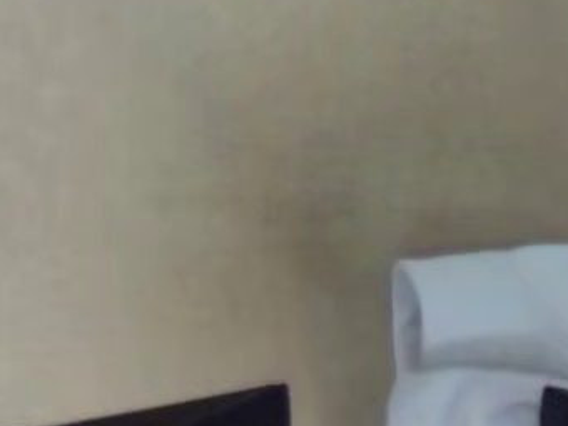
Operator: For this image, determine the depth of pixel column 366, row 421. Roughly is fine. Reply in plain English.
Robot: Pixel column 366, row 421 is at a depth of 152 mm.
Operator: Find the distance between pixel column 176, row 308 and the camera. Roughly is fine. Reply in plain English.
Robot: The depth of pixel column 176, row 308 is 155 mm.
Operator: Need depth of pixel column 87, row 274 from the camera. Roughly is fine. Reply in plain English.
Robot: From the lens, pixel column 87, row 274 is about 157 mm away.
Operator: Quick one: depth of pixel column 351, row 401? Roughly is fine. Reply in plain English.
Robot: The distance between the camera and pixel column 351, row 401 comes out to 153 mm.
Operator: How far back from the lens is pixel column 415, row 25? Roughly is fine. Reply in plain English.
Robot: The image puts pixel column 415, row 25 at a depth of 155 mm.
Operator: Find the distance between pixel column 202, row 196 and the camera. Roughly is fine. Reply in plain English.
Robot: The estimated depth of pixel column 202, row 196 from the camera is 156 mm.
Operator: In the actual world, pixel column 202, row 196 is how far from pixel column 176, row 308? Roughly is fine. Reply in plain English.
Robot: The distance separating pixel column 202, row 196 and pixel column 176, row 308 is roughly 31 mm.
